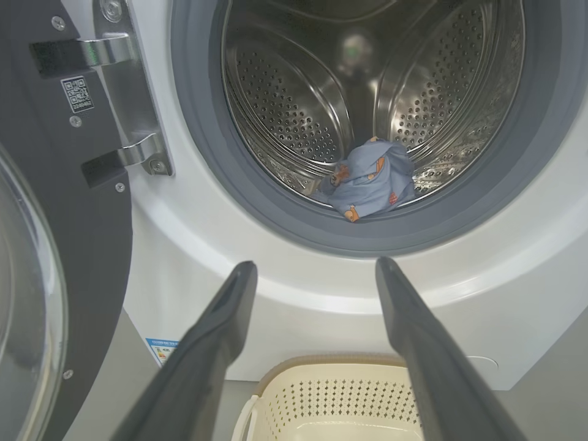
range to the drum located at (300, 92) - 52.2 cm
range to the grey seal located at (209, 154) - 26.4 cm
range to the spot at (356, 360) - 39.5 cm
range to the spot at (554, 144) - 22.5 cm
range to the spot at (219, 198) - 29.5 cm
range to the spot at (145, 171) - 27.8 cm
